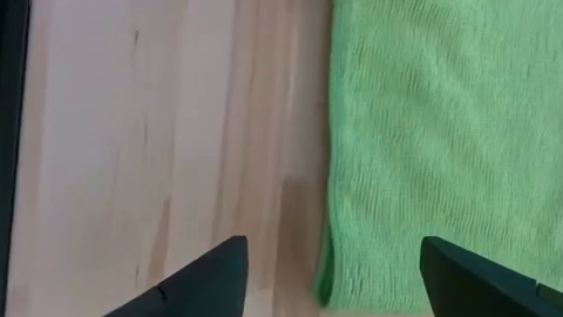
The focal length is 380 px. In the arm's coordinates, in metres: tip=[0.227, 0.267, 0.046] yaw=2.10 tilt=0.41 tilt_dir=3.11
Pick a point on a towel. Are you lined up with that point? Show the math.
Towel: at (507, 93)
Where the gripper would land: (306, 231)
Gap right in the image ≈ 0.104 m
Gap up in the image ≈ 0.065 m
Image right, in the arm's axes = (cos(yaw), sin(yaw)) = (cos(2.10), sin(2.10)) = (-0.505, 0.863)
Image up, in the arm's axes = (-sin(yaw), cos(yaw)) = (-0.863, -0.505)
Move = gap right · image right + gap up · image up = 0.104 · (-0.505, 0.863) + 0.065 · (-0.863, -0.505) = (-0.109, 0.057) m
Target = tip + move = (0.227, 0.267) + (-0.109, 0.057) = (0.118, 0.324) m
Length of the move = √((-0.109)² + 0.057²) = 0.123 m
Lined up (within 0.02 m)? 0.123 ≥ 0.02, so no
